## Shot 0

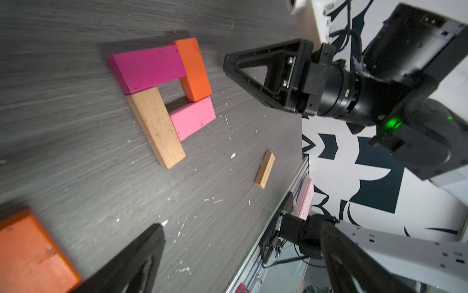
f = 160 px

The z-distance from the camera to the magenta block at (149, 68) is 0.15 m.
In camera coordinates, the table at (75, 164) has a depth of 0.12 m.
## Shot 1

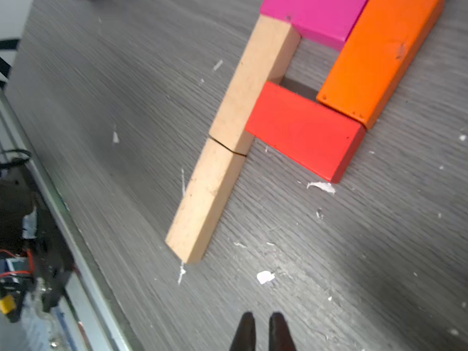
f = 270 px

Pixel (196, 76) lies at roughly 0.21 m from the camera.
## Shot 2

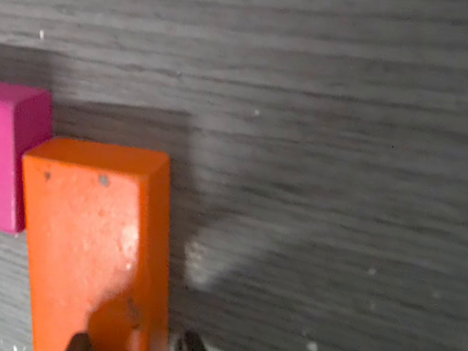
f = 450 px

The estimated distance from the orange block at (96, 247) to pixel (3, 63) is 0.05 m.
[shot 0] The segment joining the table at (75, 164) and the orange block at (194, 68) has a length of 0.13 m.
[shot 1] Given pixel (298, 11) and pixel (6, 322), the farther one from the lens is pixel (6, 322).
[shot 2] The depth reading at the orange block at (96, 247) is 0.09 m.
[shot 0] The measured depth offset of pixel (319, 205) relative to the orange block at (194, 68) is 0.54 m.
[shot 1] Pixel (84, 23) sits 0.33 m from the camera.
